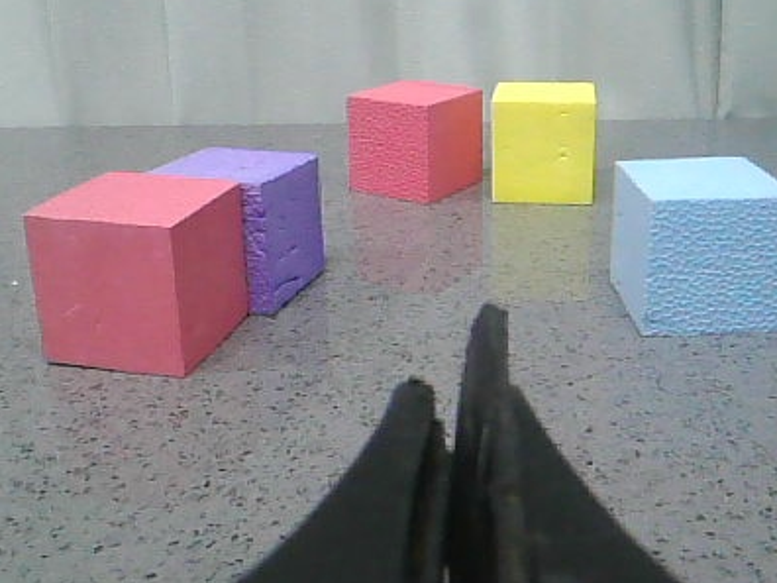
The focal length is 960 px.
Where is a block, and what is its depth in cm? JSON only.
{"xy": [138, 256], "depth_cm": 35.2}
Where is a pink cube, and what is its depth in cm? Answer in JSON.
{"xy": [416, 130], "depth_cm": 56.0}
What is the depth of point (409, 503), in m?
0.083
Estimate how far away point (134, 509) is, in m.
0.287
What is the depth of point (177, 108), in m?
0.784
